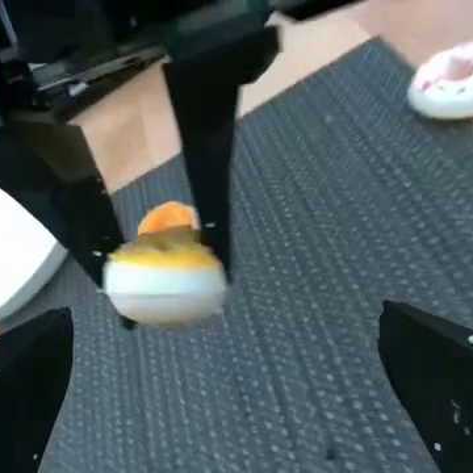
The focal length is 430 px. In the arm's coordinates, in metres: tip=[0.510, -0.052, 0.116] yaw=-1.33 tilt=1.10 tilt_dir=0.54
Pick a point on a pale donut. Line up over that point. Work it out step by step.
Pale donut: at (447, 99)
Going straight down, the gripper lands at: (338, 424)
Gap right in the image: about 0.096 m
Gap up in the image: about 0.148 m
Image right, in the arm's axes = (cos(yaw), sin(yaw)) = (cos(-1.33), sin(-1.33)) = (0.238, -0.971)
Image up, in the arm's axes = (-sin(yaw), cos(yaw)) = (0.971, 0.238)
Move = gap right * image right + gap up * image up = 0.096 * (0.238, -0.971) + 0.148 * (0.971, 0.238) = (0.167, -0.058) m
New position = tip + move = (0.510, -0.052) + (0.167, -0.058) = (0.677, -0.110) m
Length of the move = sqrt(0.167^2 + (-0.058)^2) = 0.177 m
Lined up before moving (within 0.02 m)? 0.177 >= 0.02, so no
